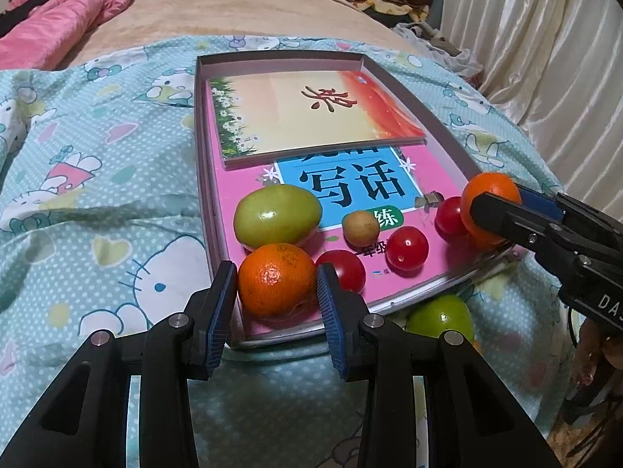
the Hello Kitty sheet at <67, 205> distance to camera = 14.9 centimetres
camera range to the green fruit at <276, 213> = 14.0 centimetres
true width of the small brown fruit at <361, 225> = 2.4 centimetres
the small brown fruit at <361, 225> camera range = 16.0 centimetres
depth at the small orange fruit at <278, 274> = 11.1 centimetres
